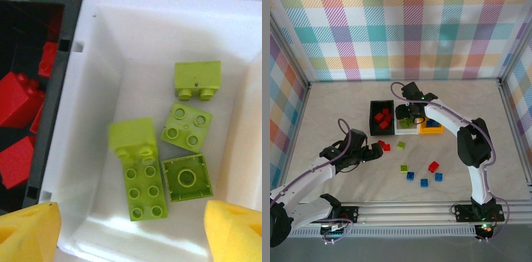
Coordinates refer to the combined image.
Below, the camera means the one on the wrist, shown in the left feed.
Query: Tell me whether the jaws would still fall short of the white bin at [174, 13] once pushed 4.6 in along their axis.
A: No
B: Yes
Result: A
Query: Find the gripper displacement, left-right and up-down in the camera view, that aligns it with the white bin at [174, 13].
A: right: 0.9 in, up: 3.1 in
B: left: 0.9 in, down: 3.1 in
C: right: 0.9 in, down: 3.1 in
D: left: 0.9 in, up: 3.1 in
Result: A
